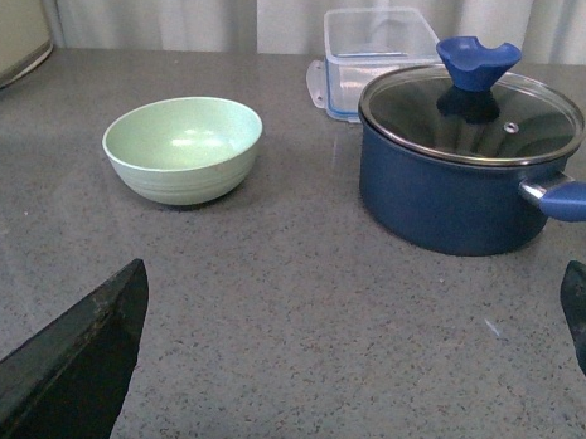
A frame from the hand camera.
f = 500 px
Measured left/right from the fingertips, the dark blue saucepan sits 116 millimeters right.
To be level with the dark blue saucepan, the gripper must still advance 212 millimeters.
